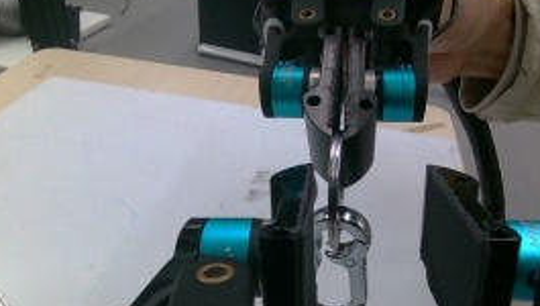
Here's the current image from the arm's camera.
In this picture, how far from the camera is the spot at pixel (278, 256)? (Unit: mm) 75 millimeters.
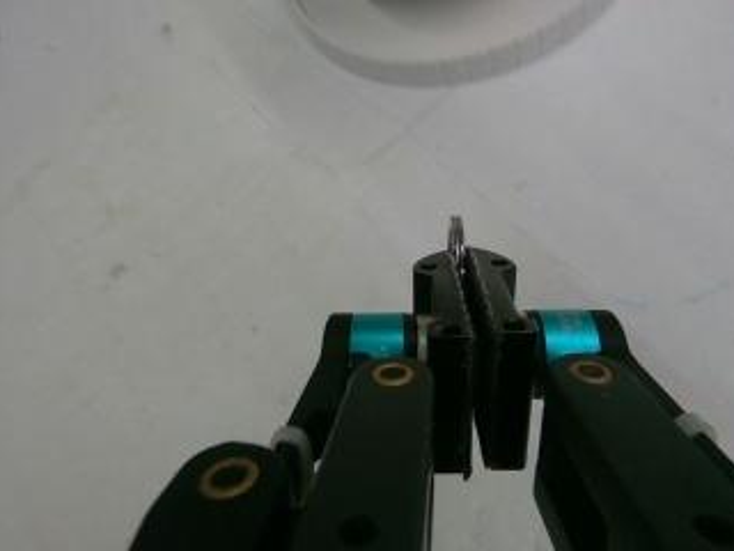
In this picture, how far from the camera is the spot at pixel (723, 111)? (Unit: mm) 167 millimeters.
